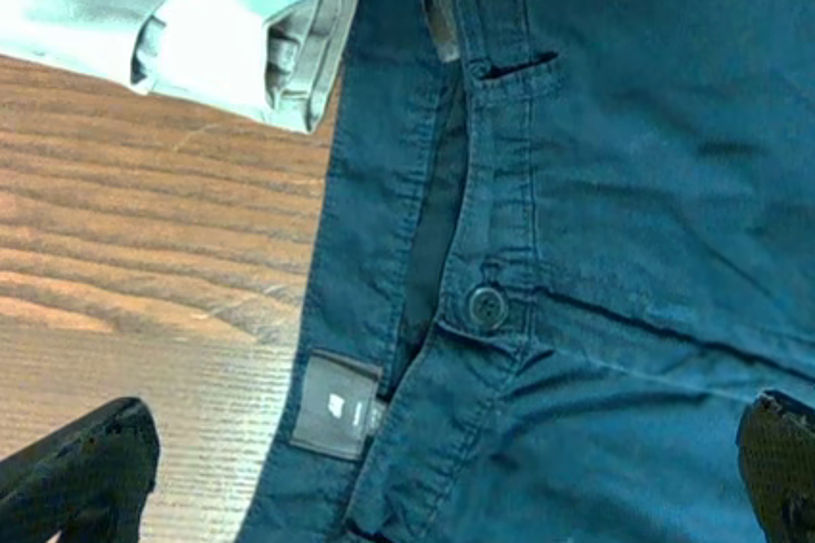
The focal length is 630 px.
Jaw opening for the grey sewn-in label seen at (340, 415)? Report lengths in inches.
1.3 in
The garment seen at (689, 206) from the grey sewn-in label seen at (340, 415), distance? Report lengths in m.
0.171 m
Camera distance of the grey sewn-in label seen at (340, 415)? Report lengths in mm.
262 mm
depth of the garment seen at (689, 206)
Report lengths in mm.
262 mm
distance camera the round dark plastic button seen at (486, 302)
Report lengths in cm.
26.1 cm
